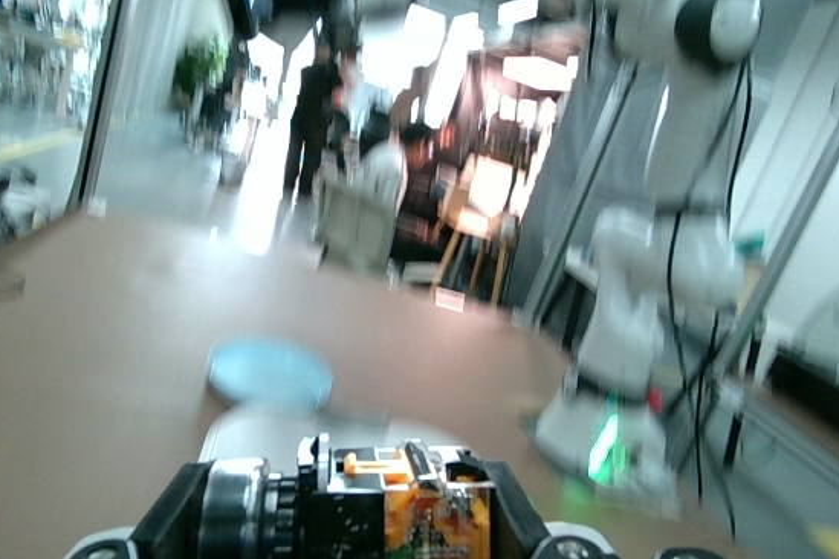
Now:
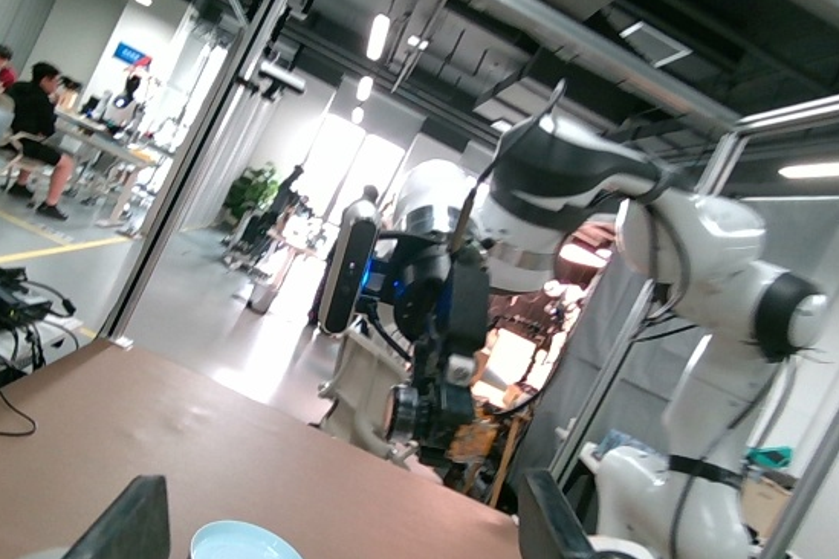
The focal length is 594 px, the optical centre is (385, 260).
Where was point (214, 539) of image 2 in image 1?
[231, 355]
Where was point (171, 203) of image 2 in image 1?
[108, 49]
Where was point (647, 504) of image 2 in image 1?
[643, 255]
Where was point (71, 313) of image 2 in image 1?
[33, 183]
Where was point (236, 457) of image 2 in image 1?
[235, 293]
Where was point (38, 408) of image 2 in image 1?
[22, 271]
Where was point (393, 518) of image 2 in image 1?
[399, 326]
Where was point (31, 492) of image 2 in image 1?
[34, 339]
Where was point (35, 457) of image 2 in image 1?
[30, 311]
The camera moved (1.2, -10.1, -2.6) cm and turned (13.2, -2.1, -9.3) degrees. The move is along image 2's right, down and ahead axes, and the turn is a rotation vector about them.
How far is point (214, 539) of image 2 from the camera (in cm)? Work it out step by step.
Same point in image 1: (231, 355)
Lens distortion: small
Without the rotation = (231, 355) rotated by (-13.2, 2.1, 9.3) degrees = (220, 474)
Parallax in y = 474 − 539 = -65 px
Pixels from centre = 474 − 260 = 214 px
Depth = (focal length × move down − pixels from centre × move ahead) ÷ parallax = (594 × (-10.1) − 214 × (-2.6)) ÷ (-65) = (-5999.4 − (-556.4)) ÷ (-65) = -5443 ÷ (-65) = 83.7 cm
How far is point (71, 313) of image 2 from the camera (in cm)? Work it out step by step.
Same point in image 1: (33, 183)
Lens distortion: small
Without the rotation = (33, 183) rotated by (-13.2, 2.1, 9.3) degrees = (72, 268)
Parallax in y = 268 − 313 = -45 px
Pixels from centre = 268 − 260 = 8 px
Depth = (focal length × move down − pixels from centre × move ahead) ÷ parallax = (594 × (-10.1) − 8 × (-2.6)) ÷ (-45) = (-5999.4 − (-20.8)) ÷ (-45) = -5978.6 ÷ (-45) = 132.9 cm
